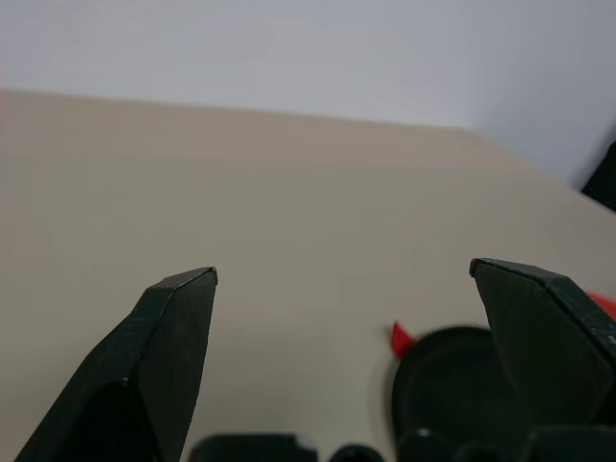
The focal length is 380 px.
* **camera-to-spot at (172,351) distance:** 0.071 metres
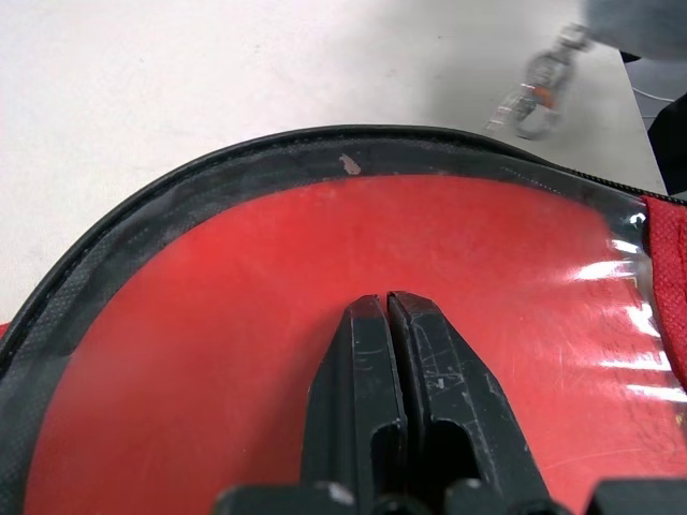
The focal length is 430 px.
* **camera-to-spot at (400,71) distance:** 0.189 metres
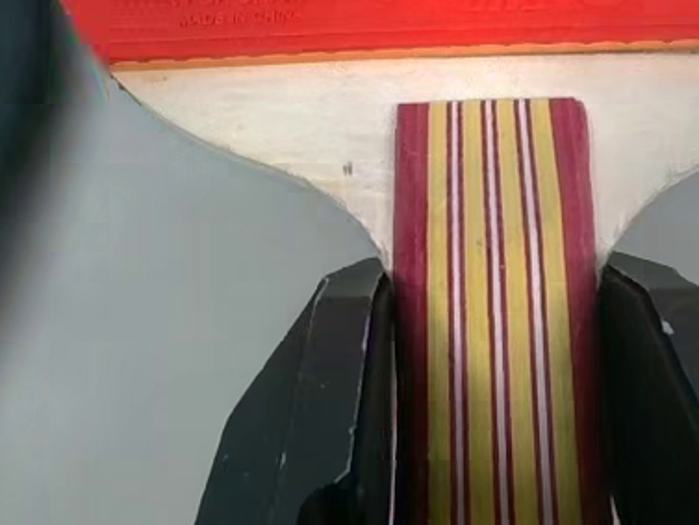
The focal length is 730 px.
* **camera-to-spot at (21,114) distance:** 0.161 metres
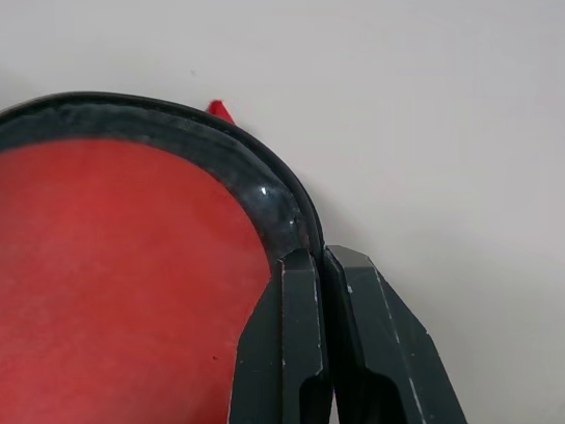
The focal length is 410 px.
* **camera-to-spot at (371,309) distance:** 0.070 metres
